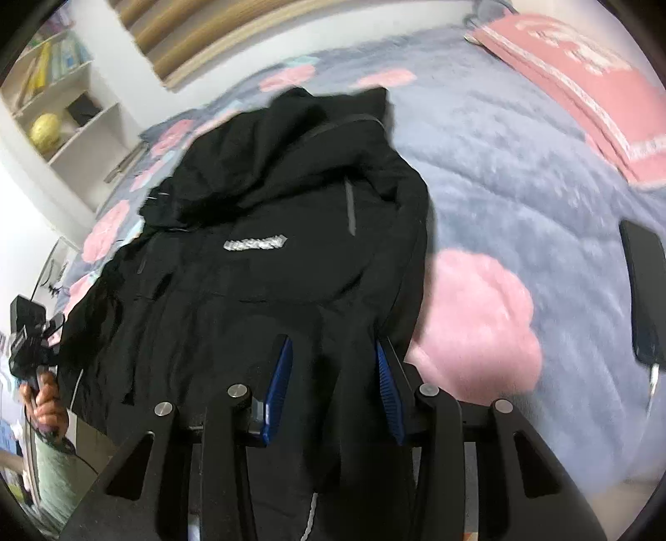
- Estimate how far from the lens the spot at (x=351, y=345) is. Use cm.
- around 12.5 centimeters
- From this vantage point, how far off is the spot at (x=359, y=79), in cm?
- around 49.4 centimeters
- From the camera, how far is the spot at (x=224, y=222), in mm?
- around 299 millimeters
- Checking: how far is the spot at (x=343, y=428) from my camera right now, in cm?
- around 10.3 centimeters
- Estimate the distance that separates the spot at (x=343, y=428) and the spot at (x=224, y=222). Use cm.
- around 27.7 centimeters
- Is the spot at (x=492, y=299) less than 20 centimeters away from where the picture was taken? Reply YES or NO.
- YES
